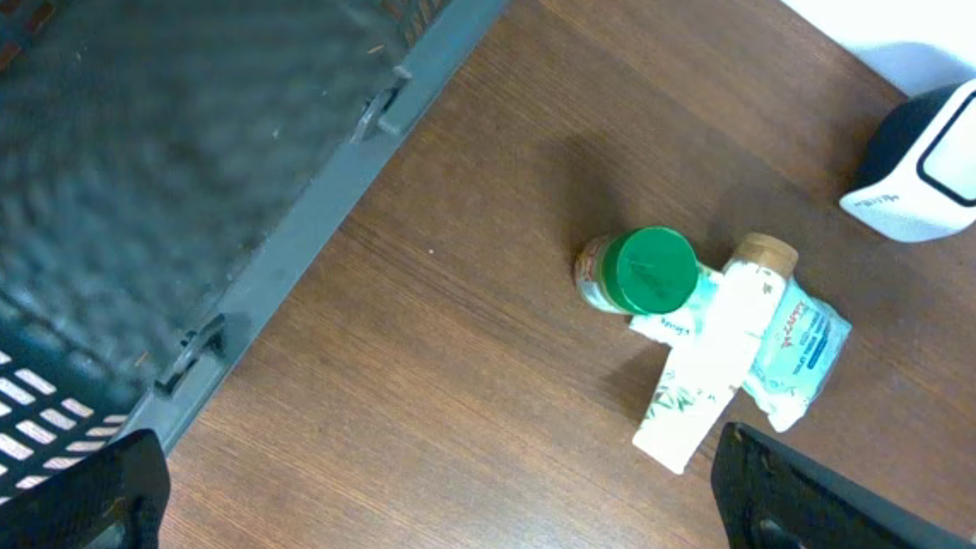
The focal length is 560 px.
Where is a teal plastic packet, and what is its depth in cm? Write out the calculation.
Location: (805, 336)
Edge pixels: (767, 412), (822, 302)
Size in the image = sqrt((822 - 767)**2 + (412 - 302)**2) = 123 px
True size ~ 10.9 cm
Distance from the camera = focal length * true size / size in the image = 560 * 10.9 / 123 = 49.6 cm
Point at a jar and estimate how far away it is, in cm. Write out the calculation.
Location: (638, 269)
Edge pixels: (575, 270), (698, 270)
Size in the image = 698 - 575 = 123 px
True size ~ 9.5 cm
Distance from the camera = focal length * true size / size in the image = 560 * 9.5 / 123 = 43.3 cm
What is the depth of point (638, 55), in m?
0.51
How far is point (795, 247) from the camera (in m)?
0.52
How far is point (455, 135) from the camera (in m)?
0.47
